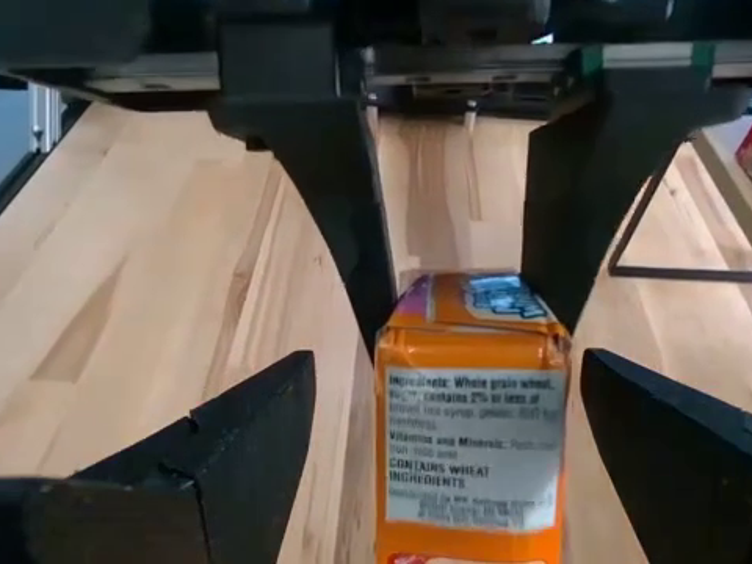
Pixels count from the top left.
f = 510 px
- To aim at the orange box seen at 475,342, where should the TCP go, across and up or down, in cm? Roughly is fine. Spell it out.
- Right by zero centimetres / up by one centimetre
